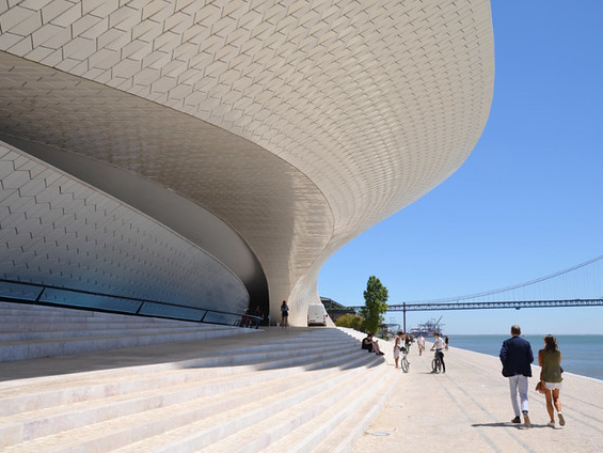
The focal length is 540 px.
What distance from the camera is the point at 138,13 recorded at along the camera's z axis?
7.46 meters

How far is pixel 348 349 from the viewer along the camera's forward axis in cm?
1643

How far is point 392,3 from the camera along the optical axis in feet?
32.3

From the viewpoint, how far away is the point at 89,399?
13.5 feet

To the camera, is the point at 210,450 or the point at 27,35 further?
the point at 27,35

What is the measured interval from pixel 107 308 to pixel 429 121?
10686 millimetres

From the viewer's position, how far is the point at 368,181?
19.5m

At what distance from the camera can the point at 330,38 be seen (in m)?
9.99

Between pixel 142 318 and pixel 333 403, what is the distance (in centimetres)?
485

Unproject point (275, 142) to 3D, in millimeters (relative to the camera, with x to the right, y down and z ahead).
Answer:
(-610, -1998, 12948)

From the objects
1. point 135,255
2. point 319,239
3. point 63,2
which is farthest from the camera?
point 319,239

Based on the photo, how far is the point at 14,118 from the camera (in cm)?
1097

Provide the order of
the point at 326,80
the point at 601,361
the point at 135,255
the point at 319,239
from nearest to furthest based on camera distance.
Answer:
the point at 326,80
the point at 135,255
the point at 319,239
the point at 601,361

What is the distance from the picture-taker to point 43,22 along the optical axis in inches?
271

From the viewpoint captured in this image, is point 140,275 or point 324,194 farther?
point 324,194

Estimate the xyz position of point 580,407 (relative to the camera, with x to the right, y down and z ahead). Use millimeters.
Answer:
(4294, 2789, 8346)

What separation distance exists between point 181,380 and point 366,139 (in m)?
11.1

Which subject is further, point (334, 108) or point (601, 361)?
point (601, 361)

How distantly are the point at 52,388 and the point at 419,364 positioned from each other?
663 inches

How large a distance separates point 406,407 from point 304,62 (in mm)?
6441

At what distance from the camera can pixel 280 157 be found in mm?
13878

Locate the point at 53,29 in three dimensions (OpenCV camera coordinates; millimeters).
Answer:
(-3218, -2559, 7071)

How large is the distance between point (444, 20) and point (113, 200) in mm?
7900
